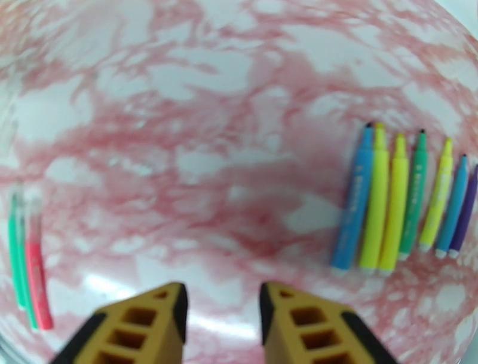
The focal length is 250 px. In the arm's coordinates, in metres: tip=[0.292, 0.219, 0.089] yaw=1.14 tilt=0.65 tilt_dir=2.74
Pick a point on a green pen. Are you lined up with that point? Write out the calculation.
Green pen: at (419, 169)
Going straight down, the gripper lands at: (232, 261)
Offset right in the picture ~ 0.169 m
Offset up in the picture ~ 0.062 m
Picture right, in the arm's axes = (cos(yaw), sin(yaw)) = (cos(1.14), sin(1.14)) = (0.418, 0.909)
Picture up, in the arm's axes = (-sin(yaw), cos(yaw)) = (-0.909, 0.418)
Move = offset right * picture right + offset up * picture up = 0.169 * (0.418, 0.909) + 0.062 * (-0.909, 0.418) = (0.014, 0.180) m
Target = tip + move = (0.292, 0.219) + (0.014, 0.180) = (0.306, 0.399) m
Length of the move = sqrt(0.014**2 + 0.180**2) = 0.181 m
Lined up (within 0.02 m)? 0.181 >= 0.02, so no
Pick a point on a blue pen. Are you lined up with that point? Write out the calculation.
Blue pen: at (352, 219)
Going straight down, the gripper lands at: (232, 261)
Offset right in the picture ~ 0.089 m
Offset up in the picture ~ 0.026 m
Picture right, in the arm's axes = (cos(yaw), sin(yaw)) = (cos(1.14), sin(1.14)) = (0.418, 0.909)
Picture up, in the arm's axes = (-sin(yaw), cos(yaw)) = (-0.909, 0.418)
Move = offset right * picture right + offset up * picture up = 0.089 * (0.418, 0.909) + 0.026 * (-0.909, 0.418) = (0.014, 0.092) m
Target = tip + move = (0.292, 0.219) + (0.014, 0.092) = (0.306, 0.311) m
Length of the move = sqrt(0.014**2 + 0.092**2) = 0.093 m
Lined up (within 0.02 m)? 0.093 >= 0.02, so no
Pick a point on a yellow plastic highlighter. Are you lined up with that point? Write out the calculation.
Yellow plastic highlighter: at (377, 201)
Going straight down, the gripper lands at: (232, 261)
Offset right in the picture ~ 0.112 m
Offset up in the picture ~ 0.038 m
Picture right, in the arm's axes = (cos(yaw), sin(yaw)) = (cos(1.14), sin(1.14)) = (0.418, 0.909)
Picture up, in the arm's axes = (-sin(yaw), cos(yaw)) = (-0.909, 0.418)
Move = offset right * picture right + offset up * picture up = 0.112 * (0.418, 0.909) + 0.038 * (-0.909, 0.418) = (0.012, 0.118) m
Target = tip + move = (0.292, 0.219) + (0.012, 0.118) = (0.304, 0.337) m
Length of the move = sqrt(0.012**2 + 0.118**2) = 0.119 m
Lined up (within 0.02 m)? 0.119 >= 0.02, so no
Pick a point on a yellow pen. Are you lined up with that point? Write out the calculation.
Yellow pen: at (430, 225)
Going straight down, the gripper lands at: (232, 261)
Offset right in the picture ~ 0.183 m
Offset up in the picture ~ 0.011 m
Picture right, in the arm's axes = (cos(yaw), sin(yaw)) = (cos(1.14), sin(1.14)) = (0.418, 0.909)
Picture up, in the arm's axes = (-sin(yaw), cos(yaw)) = (-0.909, 0.418)
Move = offset right * picture right + offset up * picture up = 0.183 * (0.418, 0.909) + 0.011 * (-0.909, 0.418) = (0.066, 0.171) m
Target = tip + move = (0.292, 0.219) + (0.066, 0.171) = (0.358, 0.390) m
Length of the move = sqrt(0.066**2 + 0.171**2) = 0.183 m
Lined up (within 0.02 m)? 0.183 >= 0.02, so no
